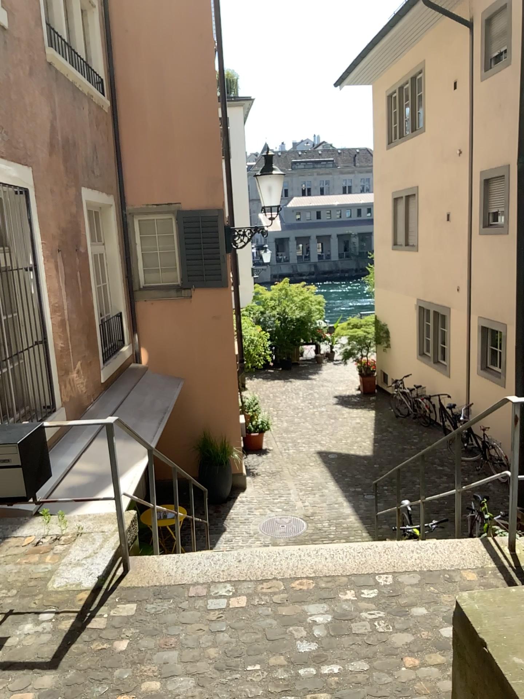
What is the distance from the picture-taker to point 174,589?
3061mm

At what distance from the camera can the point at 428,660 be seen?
2.46 metres

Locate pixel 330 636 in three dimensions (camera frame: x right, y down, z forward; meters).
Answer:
(0.31, 1.32, 2.66)

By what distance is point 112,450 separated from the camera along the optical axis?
3.20m

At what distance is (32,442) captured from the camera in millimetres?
2961

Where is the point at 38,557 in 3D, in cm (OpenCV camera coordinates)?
(-134, 125, 347)

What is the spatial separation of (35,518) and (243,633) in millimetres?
1943

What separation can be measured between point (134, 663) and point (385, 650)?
110 cm

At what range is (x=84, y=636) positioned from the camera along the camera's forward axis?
8.95 feet

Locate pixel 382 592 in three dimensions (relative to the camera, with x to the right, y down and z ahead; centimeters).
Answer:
(60, 124, 296)

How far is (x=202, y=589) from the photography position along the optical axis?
305cm

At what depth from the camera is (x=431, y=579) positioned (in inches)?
120

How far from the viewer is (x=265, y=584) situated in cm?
308

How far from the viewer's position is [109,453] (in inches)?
126
